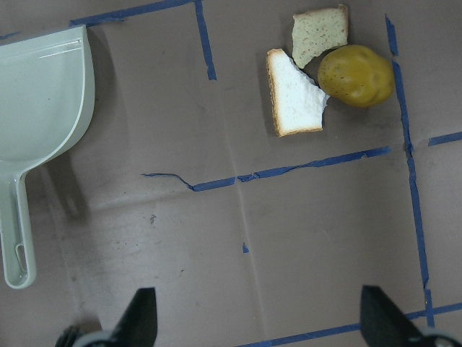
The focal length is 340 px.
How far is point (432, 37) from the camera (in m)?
0.43
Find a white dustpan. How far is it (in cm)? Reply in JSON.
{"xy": [47, 79], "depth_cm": 43.5}
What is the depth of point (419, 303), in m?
0.47
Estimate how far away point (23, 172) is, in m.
0.39
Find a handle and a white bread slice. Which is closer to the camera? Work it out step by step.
Handle: pixel (19, 269), depth ≈ 37.9 cm
White bread slice: pixel (299, 101), depth ≈ 42.5 cm
Comparison: 37.9 < 42.5
Closer: handle
